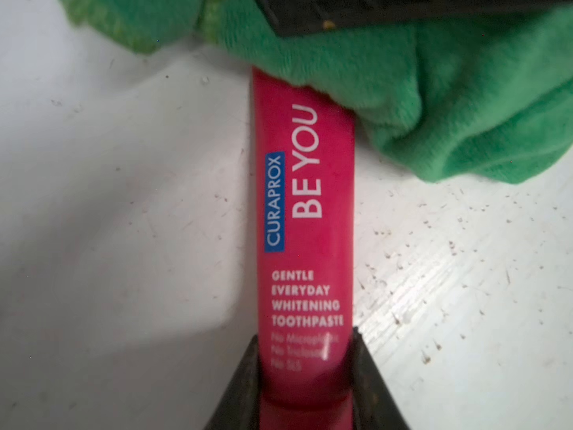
The slim magenta toothpaste tube at pixel (305, 229) is located 41 millimeters from the end effector's fingertips.
